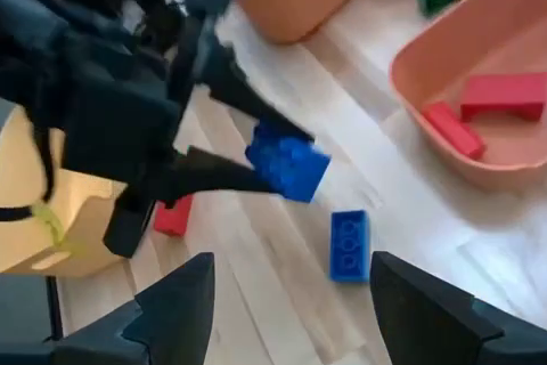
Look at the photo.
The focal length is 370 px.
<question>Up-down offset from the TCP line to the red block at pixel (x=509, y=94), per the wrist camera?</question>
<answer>0.036 m up</answer>
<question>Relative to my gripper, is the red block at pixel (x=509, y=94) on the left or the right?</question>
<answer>Right</answer>
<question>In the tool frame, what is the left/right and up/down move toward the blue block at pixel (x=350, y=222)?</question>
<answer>0.078 m to the right and 0.080 m down</answer>
